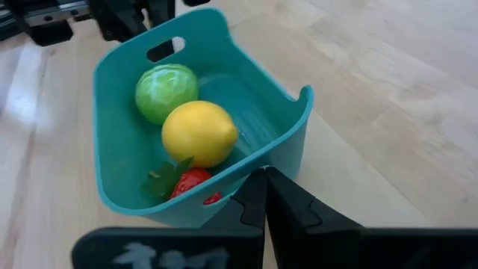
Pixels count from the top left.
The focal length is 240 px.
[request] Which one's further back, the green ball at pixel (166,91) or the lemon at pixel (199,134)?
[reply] The green ball.
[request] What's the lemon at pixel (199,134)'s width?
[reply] Looks like 5cm.
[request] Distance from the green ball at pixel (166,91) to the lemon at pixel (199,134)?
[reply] Roughly 5cm in a straight line.
